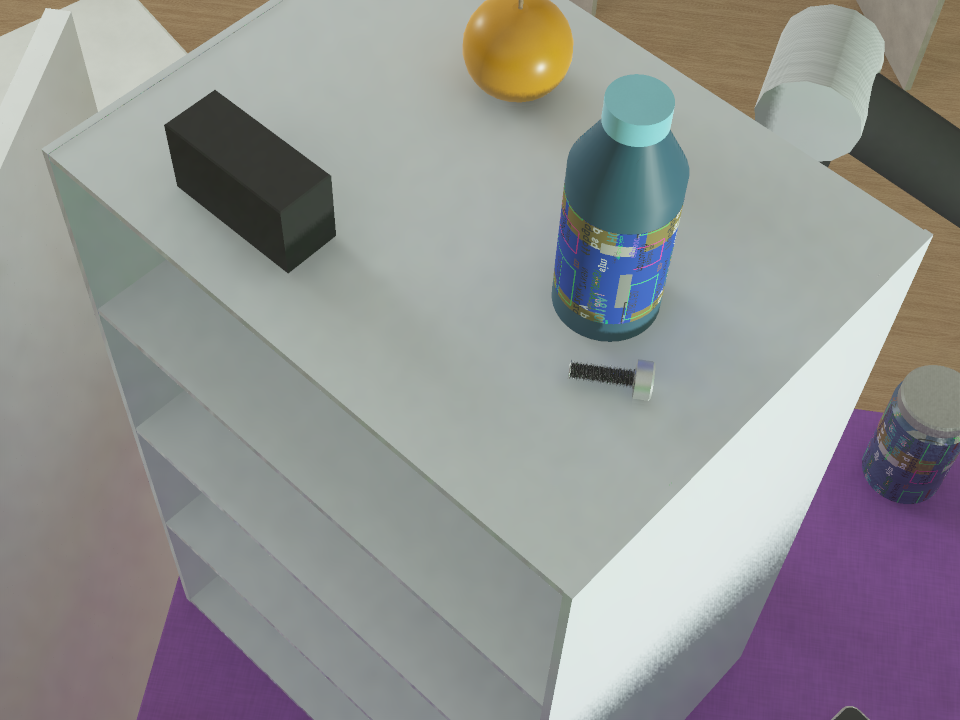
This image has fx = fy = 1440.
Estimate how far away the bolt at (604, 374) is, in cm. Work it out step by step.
Real size ≈ 4.0 cm
Opposite edges: (569, 369), (653, 381)
Apparent size = √((653 - 569)² + (381 - 369)²) = 85 px
Depth = focal length · real size / apparent size = 1440 · 4.0 / 85 = 67.8 cm
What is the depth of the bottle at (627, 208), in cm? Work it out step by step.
Real size ≈ 5.3 cm
Opposite edges: (562, 200), (680, 215)
Apparent size = √((680 - 562)² + (215 - 200)²) = 119 px
Depth = focal length · real size / apparent size = 1440 · 5.3 / 119 = 64.1 cm
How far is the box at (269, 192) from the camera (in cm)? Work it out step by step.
Real size ≈ 9.8 cm
Opposite edges: (174, 118), (329, 240)
Apparent size = √((329 - 174)² + (240 - 118)²) = 197 px
Depth = focal length · real size / apparent size = 1440 · 9.8 / 197 = 71.6 cm
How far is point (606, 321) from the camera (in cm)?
69.6
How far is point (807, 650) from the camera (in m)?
1.223
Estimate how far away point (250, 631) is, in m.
1.212
